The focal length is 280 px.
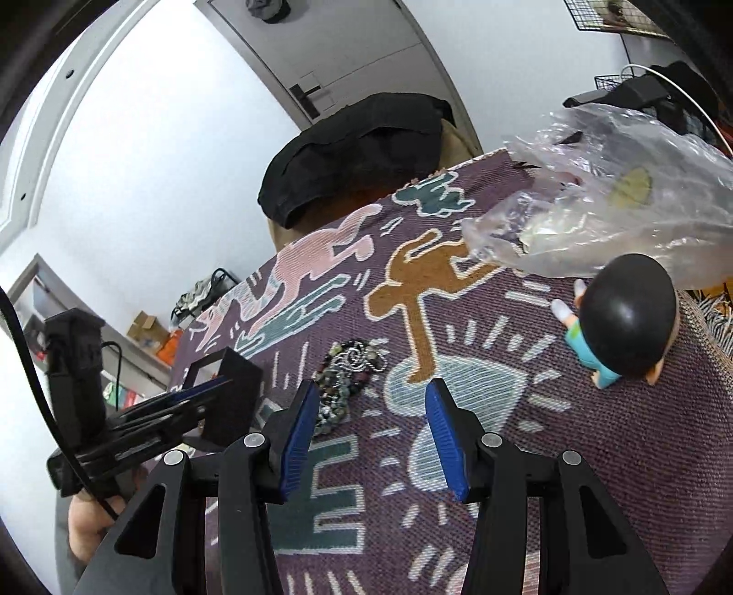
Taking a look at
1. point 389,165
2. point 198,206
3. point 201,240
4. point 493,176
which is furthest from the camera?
point 201,240

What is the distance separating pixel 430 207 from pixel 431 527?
0.372 metres

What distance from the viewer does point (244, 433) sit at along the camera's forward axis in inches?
11.05

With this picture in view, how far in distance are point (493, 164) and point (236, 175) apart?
1.597 m

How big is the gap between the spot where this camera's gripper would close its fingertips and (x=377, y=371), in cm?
12.1

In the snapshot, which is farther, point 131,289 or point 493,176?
point 131,289

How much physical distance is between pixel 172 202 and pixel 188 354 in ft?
5.038

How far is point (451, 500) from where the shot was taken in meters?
0.150

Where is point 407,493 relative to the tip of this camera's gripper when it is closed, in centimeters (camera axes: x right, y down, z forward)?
(2.5, 8.8, 3.9)

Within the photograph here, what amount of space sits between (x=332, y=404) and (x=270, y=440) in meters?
0.168

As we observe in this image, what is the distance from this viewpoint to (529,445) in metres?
0.147

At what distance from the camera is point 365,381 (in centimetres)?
25.0

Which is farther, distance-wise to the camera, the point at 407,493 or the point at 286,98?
the point at 286,98

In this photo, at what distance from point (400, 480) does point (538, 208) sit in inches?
10.33

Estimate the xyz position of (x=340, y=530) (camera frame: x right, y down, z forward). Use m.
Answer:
(-0.024, 0.165, 0.169)

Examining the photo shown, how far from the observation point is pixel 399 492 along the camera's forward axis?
0.172 m

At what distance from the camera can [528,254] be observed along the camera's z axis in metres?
0.173

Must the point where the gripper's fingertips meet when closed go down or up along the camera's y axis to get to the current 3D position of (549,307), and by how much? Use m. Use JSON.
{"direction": "up", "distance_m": 0.043}

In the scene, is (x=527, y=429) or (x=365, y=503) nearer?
(x=527, y=429)

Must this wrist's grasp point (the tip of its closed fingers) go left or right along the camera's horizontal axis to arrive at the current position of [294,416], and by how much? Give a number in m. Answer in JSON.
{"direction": "left", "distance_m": 0.027}

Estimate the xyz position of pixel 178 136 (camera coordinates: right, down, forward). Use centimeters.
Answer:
(-116.2, -107.9, 114.7)

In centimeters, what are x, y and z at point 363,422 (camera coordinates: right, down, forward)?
(-0.7, 9.0, 22.5)

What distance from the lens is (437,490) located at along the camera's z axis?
0.524 feet

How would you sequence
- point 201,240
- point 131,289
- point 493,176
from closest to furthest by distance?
point 493,176, point 201,240, point 131,289

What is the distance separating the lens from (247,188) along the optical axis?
1496 mm

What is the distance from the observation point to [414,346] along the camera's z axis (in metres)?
0.246

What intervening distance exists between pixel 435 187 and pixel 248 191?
5.025ft
